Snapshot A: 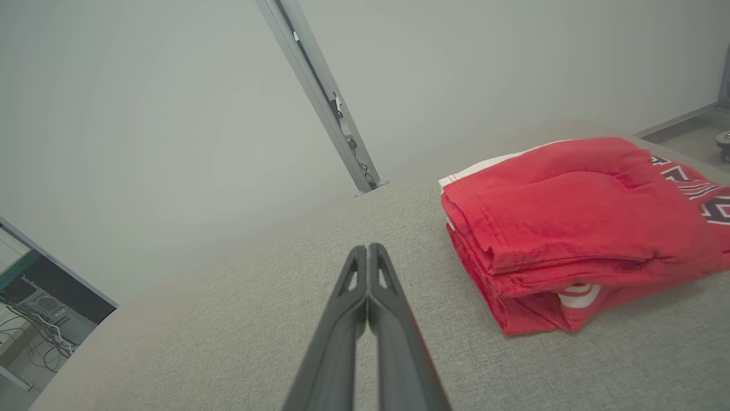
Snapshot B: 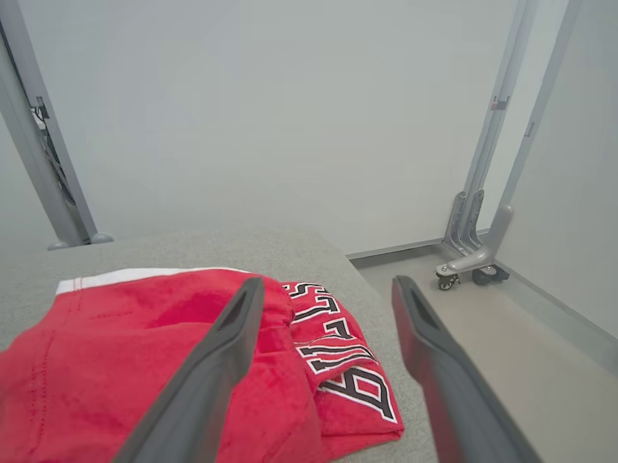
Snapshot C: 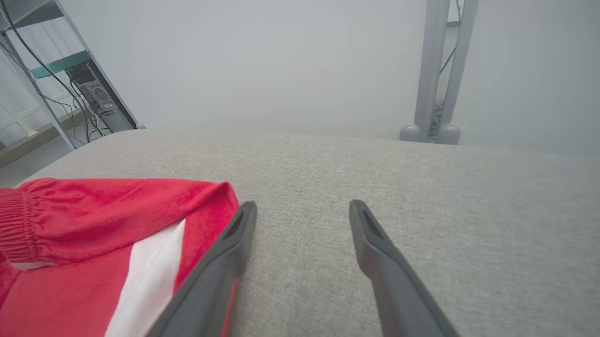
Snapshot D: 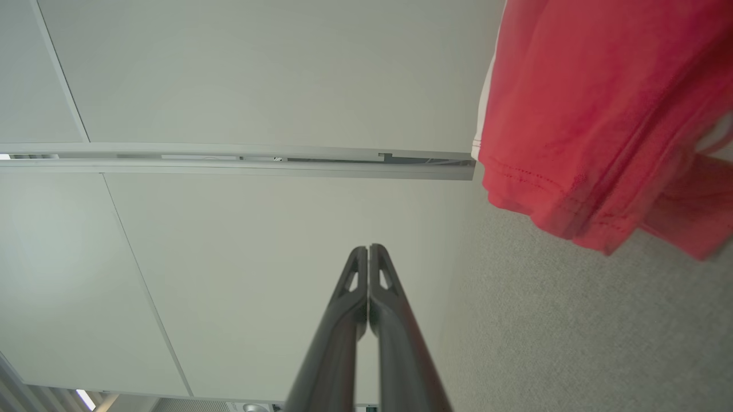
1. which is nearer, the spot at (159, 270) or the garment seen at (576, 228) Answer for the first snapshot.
the garment seen at (576, 228)
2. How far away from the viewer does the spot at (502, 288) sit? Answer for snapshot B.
34.0 inches
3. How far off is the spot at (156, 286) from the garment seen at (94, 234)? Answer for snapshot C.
2.3 inches
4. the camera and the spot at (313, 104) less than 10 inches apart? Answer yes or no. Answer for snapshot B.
no
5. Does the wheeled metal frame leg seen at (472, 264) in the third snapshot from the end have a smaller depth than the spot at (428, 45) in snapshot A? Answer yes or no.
no
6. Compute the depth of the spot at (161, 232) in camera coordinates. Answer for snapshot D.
32.9 inches
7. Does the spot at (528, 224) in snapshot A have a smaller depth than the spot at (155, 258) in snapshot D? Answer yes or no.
yes
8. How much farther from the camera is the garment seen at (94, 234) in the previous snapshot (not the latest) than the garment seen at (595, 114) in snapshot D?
1.6 inches
